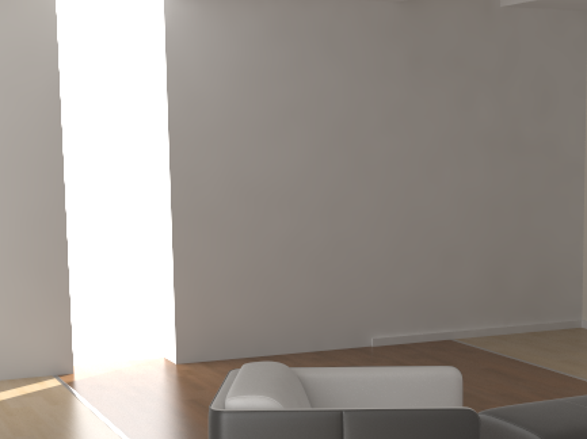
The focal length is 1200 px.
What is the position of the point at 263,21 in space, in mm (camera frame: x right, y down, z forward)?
(-196, -1357, 8460)

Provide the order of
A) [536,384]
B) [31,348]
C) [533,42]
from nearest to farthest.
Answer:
[536,384], [31,348], [533,42]

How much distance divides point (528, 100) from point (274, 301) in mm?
2555

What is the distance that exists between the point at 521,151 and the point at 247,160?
7.35 ft

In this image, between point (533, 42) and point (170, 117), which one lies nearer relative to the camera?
point (170, 117)

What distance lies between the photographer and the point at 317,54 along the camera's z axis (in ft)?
28.3

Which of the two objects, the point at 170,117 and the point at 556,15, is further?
the point at 556,15

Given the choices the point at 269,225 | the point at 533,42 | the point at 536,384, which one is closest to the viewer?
the point at 536,384

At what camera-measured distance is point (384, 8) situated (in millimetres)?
8792

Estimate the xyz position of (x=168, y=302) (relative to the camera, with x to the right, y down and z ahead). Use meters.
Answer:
(-0.87, 0.59, 8.46)

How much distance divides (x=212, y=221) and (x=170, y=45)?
1.21m

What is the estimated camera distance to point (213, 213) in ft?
27.6

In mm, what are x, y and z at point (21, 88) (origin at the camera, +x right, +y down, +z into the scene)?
(-1719, -819, 7891)

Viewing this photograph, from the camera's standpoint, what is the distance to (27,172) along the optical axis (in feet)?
26.0

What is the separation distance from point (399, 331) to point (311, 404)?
4395 millimetres

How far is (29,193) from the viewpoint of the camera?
26.0 ft

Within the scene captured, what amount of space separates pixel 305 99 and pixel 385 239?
119 centimetres

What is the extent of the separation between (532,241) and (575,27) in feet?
5.58

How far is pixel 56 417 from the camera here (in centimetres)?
681

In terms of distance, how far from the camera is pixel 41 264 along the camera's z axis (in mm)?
7993

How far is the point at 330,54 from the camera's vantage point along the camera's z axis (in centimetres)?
866

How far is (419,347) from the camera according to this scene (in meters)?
8.82

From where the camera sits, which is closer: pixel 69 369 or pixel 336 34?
pixel 69 369
